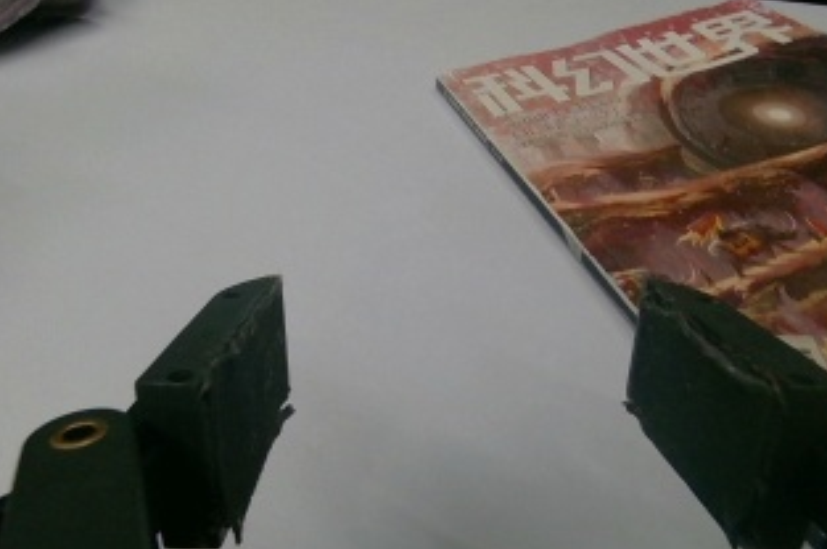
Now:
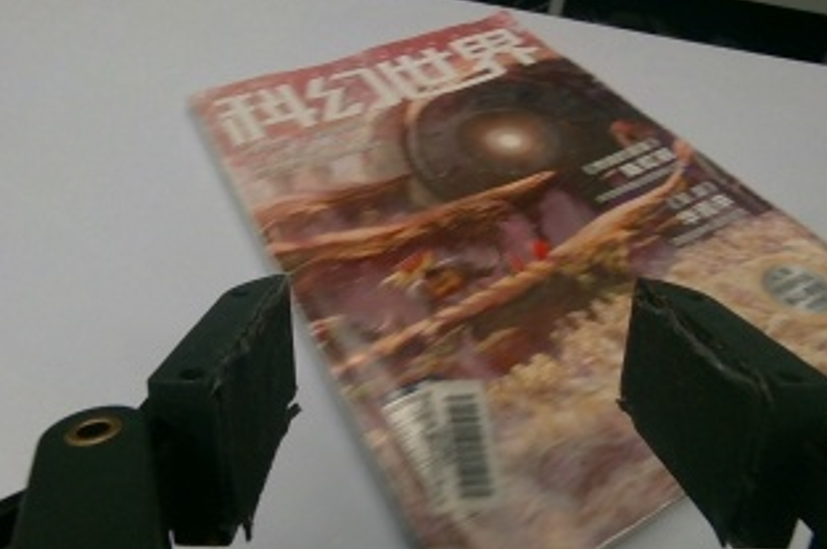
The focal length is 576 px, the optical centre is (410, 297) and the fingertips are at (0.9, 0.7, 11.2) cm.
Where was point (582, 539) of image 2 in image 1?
out of view
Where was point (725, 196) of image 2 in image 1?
out of view
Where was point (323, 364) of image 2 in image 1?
[627, 315]
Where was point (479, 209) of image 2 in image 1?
[763, 177]
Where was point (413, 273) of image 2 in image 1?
[707, 233]
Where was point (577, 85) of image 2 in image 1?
out of view
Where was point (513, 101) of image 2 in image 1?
[775, 78]
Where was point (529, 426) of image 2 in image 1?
out of view
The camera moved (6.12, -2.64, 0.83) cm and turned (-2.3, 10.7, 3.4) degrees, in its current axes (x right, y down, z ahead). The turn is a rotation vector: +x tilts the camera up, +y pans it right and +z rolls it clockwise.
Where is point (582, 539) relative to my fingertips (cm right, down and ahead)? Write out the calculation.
In image 1: out of view, so can't triangulate
Estimated depth: about 14.3 cm
Right of the camera = (x - centre x) * depth / focal length = (582 - 410) * 14.3 / 576 = 4.3 cm
Down from the camera = (y - centre y) * depth / focal length = (539 - 297) * 14.3 / 576 = 6.0 cm
From the fingertips = (right, down, depth) - fingertips = (4.3, 6.0, 14.3) - (0.9, 0.7, 11.2) = (3.4, 5.3, 3.1) cm
Between the fingers? no
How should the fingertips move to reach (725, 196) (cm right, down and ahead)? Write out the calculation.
In image 1: out of view, so can't triangulate
Estimated depth: about 23.2 cm
Right of the camera = (x - centre x) * depth / focal length = (725 - 410) * 23.2 / 576 = 12.7 cm
Down from the camera = (y - centre y) * depth / focal length = (196 - 297) * 23.2 / 576 = -4.1 cm
From the fingertips = (right, down, depth) - fingertips = (12.7, -4.1, 23.2) - (0.9, 0.7, 11.2) = (11.8, -4.8, 12.0) cm
Between the fingers? no
